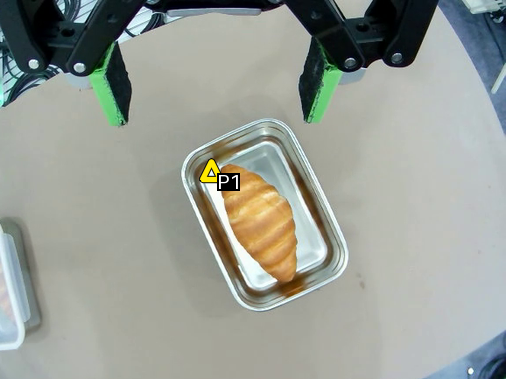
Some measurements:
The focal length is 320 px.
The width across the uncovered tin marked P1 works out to 0.141 m.
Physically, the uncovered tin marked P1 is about 0.203 m in length.
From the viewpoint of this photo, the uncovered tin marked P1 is 0.383 m away.
